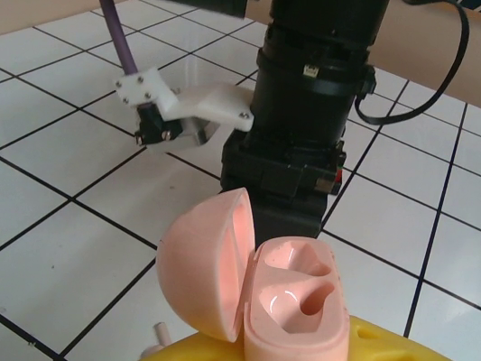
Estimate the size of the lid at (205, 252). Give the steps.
Real size ≈ 2.9 cm
Opposite edges: (191, 326), (216, 195)
Size in pixels = √((216 - 191)² + (326 - 195)²) = 133 px
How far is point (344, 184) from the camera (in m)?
0.386
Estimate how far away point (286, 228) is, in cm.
20.9
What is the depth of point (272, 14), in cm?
17.4
